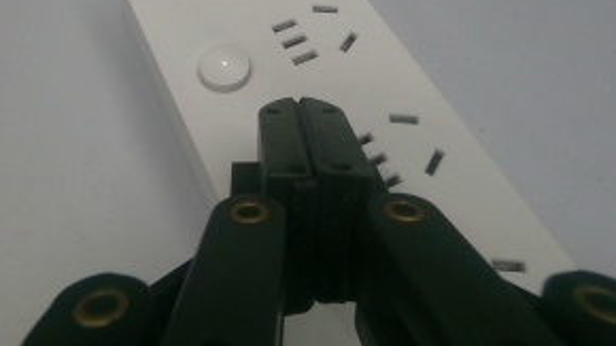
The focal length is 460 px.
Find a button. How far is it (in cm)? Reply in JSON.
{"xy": [226, 66], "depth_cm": 12.7}
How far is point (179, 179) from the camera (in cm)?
14.7
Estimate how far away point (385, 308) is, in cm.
6.5
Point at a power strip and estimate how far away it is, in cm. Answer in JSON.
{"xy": [264, 30], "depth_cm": 13.5}
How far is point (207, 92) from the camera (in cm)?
12.5
